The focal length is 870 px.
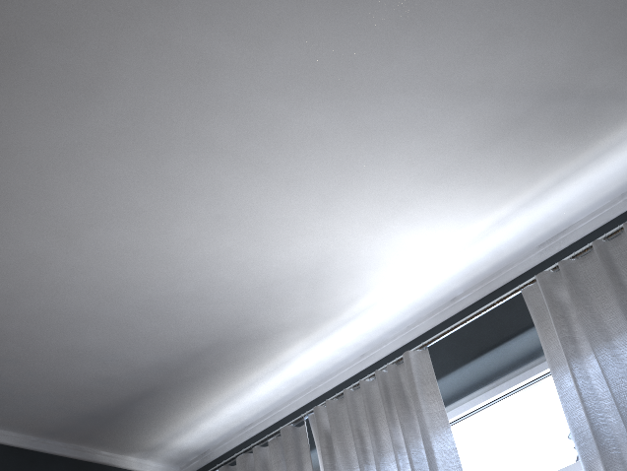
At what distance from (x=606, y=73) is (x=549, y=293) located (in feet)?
2.48

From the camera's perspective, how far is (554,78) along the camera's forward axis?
2.67 m

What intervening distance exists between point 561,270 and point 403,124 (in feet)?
2.60

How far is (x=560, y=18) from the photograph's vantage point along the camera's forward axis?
8.15 feet

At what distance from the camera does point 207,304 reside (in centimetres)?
333

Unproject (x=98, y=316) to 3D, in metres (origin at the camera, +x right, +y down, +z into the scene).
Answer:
(-0.82, 0.31, 3.28)

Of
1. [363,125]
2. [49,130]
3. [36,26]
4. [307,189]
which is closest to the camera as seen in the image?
[36,26]

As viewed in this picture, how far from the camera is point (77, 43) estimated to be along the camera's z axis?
2.27 m

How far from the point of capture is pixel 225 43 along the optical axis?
7.72ft

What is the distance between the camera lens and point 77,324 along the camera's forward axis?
3.30m

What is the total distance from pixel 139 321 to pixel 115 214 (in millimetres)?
663

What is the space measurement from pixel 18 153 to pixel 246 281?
1.03m

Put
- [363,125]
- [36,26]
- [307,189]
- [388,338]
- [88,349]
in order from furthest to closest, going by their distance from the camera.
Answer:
[388,338] → [88,349] → [307,189] → [363,125] → [36,26]

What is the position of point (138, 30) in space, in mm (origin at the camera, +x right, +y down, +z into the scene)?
(-453, -529, 2268)

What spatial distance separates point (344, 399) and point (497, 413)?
0.62m

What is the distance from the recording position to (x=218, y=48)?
2.36 metres

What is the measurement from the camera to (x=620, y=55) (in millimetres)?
2636

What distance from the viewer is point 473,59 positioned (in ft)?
8.37

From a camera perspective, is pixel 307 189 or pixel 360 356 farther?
pixel 360 356

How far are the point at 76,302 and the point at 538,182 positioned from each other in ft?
5.59

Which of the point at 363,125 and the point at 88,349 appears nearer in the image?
the point at 363,125

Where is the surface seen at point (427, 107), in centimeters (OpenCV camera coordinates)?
(34, -38, 267)

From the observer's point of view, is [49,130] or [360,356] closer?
[49,130]
